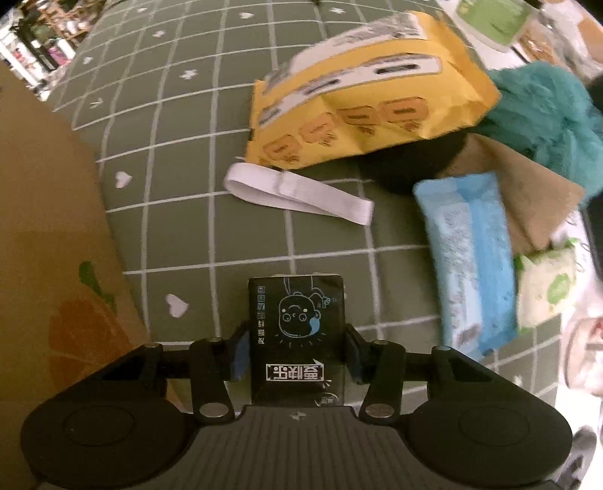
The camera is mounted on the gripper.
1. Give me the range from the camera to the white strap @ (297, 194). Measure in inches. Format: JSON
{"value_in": 6.1}
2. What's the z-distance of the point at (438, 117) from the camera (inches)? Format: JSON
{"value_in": 3.7}
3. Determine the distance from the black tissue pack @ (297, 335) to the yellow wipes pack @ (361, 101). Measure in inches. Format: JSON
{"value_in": 4.2}
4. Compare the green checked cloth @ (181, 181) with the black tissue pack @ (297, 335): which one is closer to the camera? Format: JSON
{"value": "black tissue pack"}
